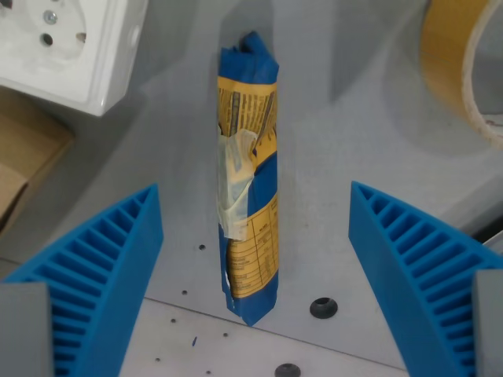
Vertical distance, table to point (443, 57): 1 in.
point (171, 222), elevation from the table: 0 in.
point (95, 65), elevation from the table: 2 in.
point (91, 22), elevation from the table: 2 in.
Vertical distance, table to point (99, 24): 2 in.
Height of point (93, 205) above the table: 0 in.
